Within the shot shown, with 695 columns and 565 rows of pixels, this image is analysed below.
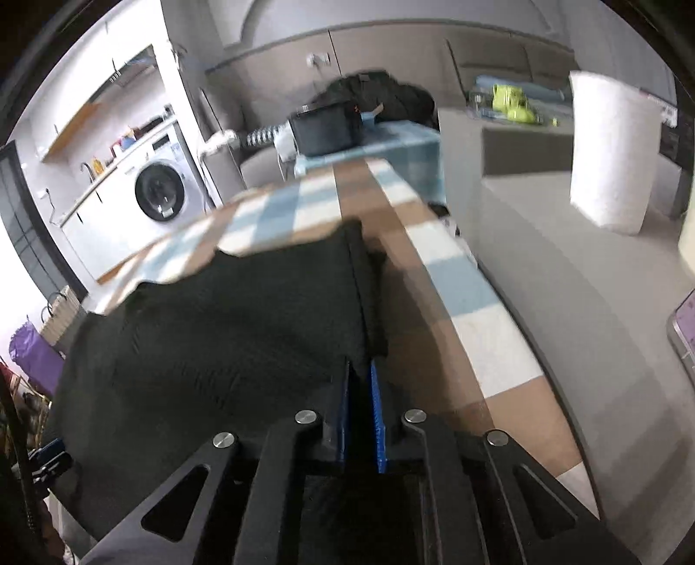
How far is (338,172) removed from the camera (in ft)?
1.588

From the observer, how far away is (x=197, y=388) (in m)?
0.174

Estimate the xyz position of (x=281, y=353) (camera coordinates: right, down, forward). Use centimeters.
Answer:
(-5.3, 3.9, 17.8)

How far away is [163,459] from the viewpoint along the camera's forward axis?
0.136 meters

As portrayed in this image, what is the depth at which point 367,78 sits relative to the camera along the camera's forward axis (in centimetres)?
153.1

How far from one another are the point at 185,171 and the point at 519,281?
2.229 meters

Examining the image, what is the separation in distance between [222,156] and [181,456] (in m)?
1.797

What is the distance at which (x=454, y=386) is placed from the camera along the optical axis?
0.483ft

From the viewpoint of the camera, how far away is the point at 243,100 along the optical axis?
182.7 cm

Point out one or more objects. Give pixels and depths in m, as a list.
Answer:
- garment (243, 313): 0.220 m

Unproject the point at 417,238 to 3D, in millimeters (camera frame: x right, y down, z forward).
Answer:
(61, -59, 256)

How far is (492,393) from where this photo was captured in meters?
0.136

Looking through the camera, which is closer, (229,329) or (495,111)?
(229,329)

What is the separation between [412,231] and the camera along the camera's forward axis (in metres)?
0.268

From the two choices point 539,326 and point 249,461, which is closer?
point 249,461

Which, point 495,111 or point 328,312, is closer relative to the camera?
point 328,312

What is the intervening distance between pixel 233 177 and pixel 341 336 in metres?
1.792

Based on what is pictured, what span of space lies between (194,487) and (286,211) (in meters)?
0.418
